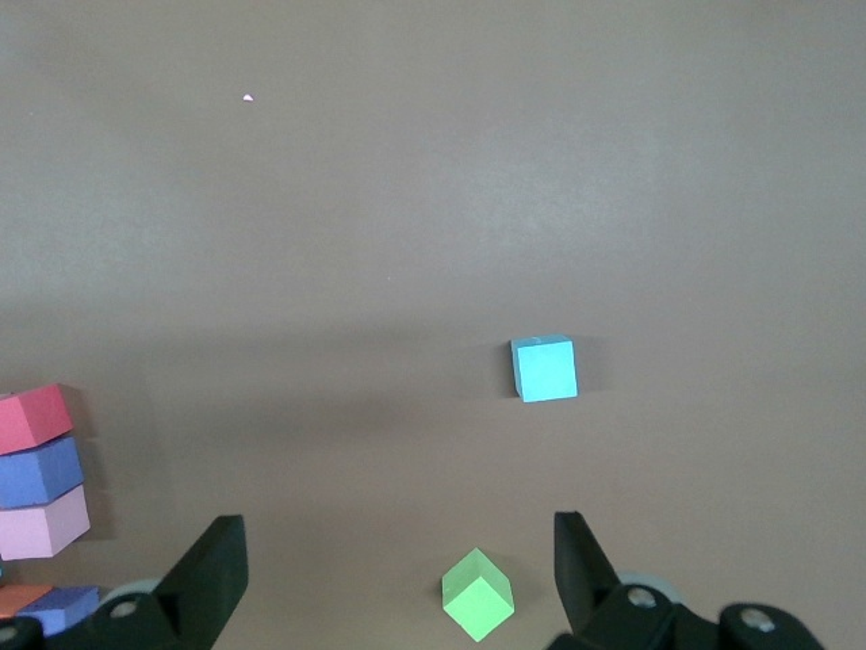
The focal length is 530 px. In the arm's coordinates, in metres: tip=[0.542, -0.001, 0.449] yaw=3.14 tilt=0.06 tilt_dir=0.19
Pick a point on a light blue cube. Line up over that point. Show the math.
Light blue cube: at (545, 369)
Going straight down, the gripper lands at: (444, 328)
Gap right in the picture ≈ 0.109 m
Gap up in the picture ≈ -0.037 m
Picture right, in the arm's axes = (cos(yaw), sin(yaw)) = (cos(3.14), sin(3.14)) = (-1.000, 0.002)
Picture up, in the arm's axes = (-sin(yaw), cos(yaw)) = (-0.002, -1.000)
Move = gap right × picture right + gap up × picture up = 0.109 × (-1.000, 0.002) + (-0.037) × (-0.002, -1.000) = (-0.109, 0.037) m
New position = tip + move = (0.542, -0.001) + (-0.109, 0.037) = (0.433, 0.036) m
Distance to move = √((-0.109)² + 0.037²) = 0.115 m
Lined up before the move (within 0.02 m)? 0.115 ≥ 0.02, so no
